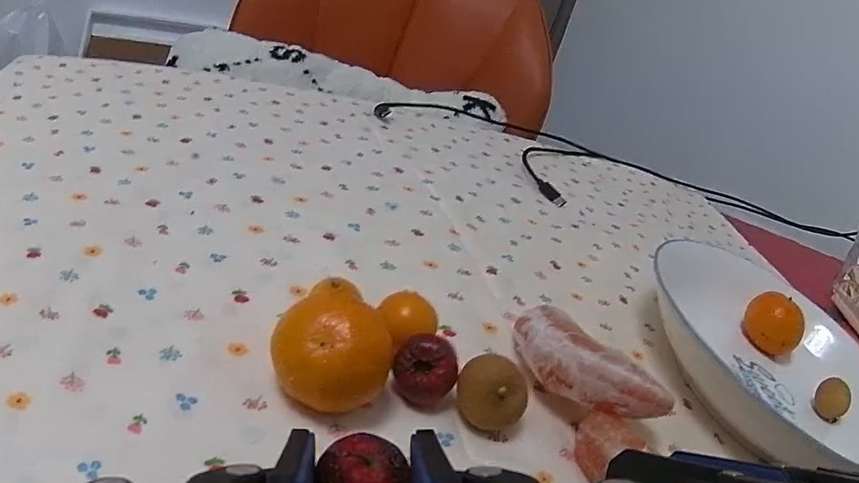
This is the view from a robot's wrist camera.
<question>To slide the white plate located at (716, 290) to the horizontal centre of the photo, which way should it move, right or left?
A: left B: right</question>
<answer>A: left</answer>
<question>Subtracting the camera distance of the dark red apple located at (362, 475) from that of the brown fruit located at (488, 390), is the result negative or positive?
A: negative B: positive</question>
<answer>B: positive</answer>
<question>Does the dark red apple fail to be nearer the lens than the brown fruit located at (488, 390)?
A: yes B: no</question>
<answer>B: no</answer>
